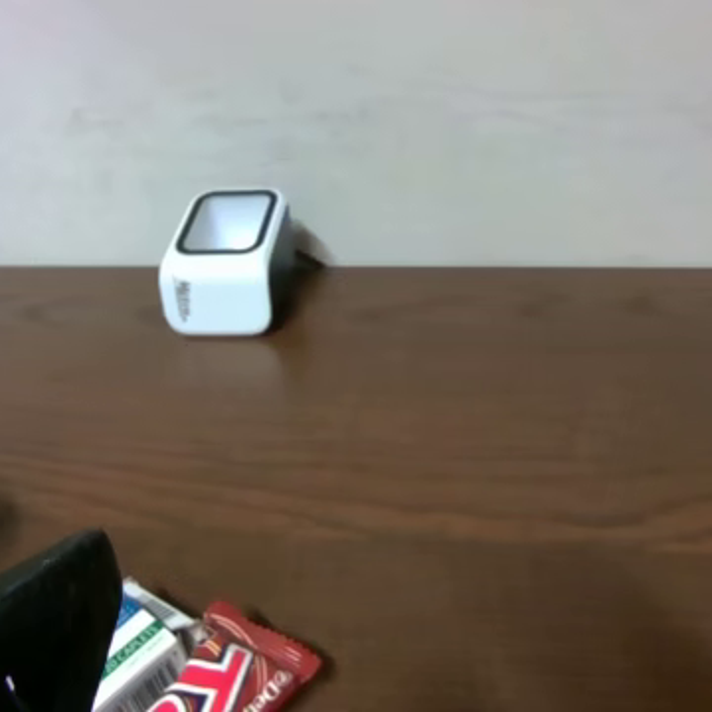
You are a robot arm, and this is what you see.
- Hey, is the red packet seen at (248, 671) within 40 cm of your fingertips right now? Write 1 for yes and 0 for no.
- 1
